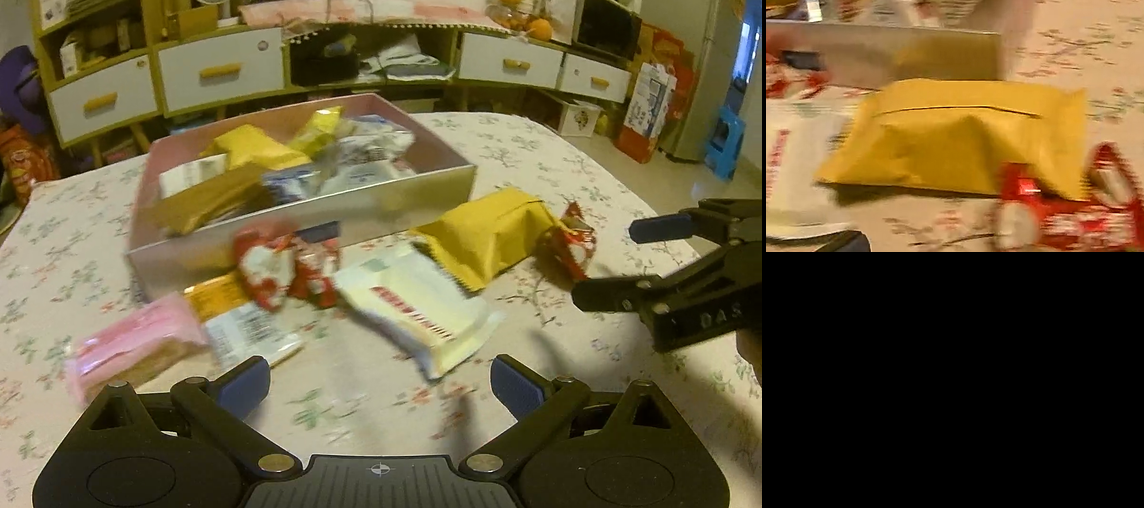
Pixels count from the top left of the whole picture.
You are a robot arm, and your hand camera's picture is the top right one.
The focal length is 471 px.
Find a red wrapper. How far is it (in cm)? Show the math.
Location: (1074, 220)
Endpoints: (992, 234), (1140, 189)
Size in the image = sqrt((1140 - 992)**2 + (234 - 189)**2) = 155 px
True size ~ 6.2 cm
Depth = focal length * true size / size in the image = 471 * 6.2 / 155 = 18.8 cm
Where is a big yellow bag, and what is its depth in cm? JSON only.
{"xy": [959, 138], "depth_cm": 19.6}
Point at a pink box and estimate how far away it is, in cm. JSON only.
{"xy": [872, 48], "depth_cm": 25.0}
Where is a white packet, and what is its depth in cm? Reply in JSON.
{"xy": [783, 170], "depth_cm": 20.6}
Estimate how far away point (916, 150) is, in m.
0.20
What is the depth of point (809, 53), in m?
0.26
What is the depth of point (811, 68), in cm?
26.9
